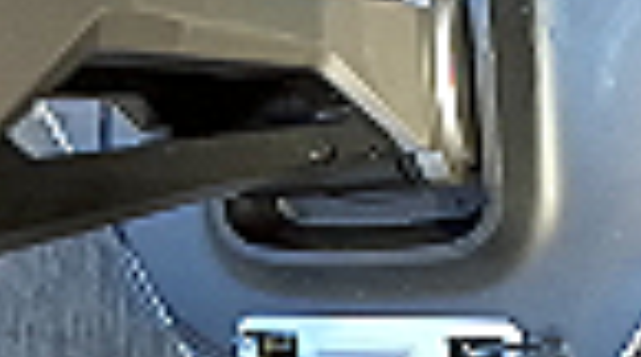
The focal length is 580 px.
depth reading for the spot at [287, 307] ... 18 in
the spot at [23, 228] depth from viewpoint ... 5 in
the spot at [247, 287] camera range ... 19 in
